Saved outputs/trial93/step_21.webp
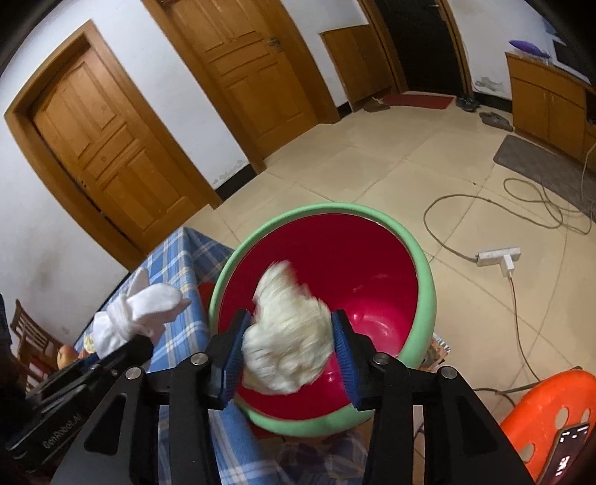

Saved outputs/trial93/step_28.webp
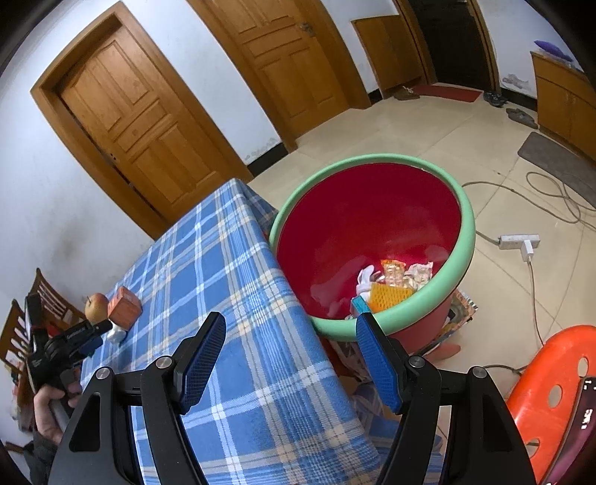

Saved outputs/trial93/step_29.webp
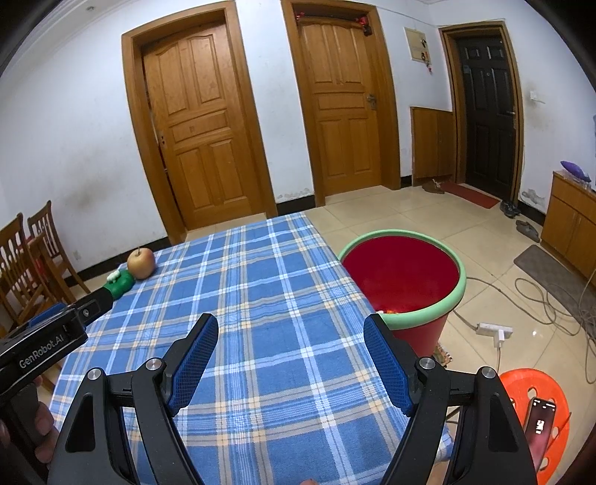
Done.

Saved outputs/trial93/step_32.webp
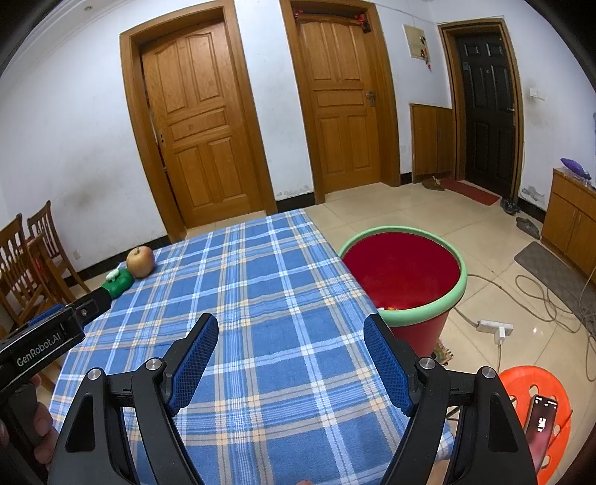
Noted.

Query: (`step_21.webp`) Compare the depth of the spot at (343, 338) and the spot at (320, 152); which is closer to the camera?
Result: the spot at (343, 338)
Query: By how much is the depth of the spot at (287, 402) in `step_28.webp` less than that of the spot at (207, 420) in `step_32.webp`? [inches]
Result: 1.6 inches
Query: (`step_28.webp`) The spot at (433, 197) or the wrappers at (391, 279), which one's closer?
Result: the spot at (433, 197)
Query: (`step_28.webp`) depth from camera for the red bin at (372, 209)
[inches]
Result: 13.4 inches
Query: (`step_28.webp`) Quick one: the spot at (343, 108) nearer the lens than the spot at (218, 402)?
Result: no
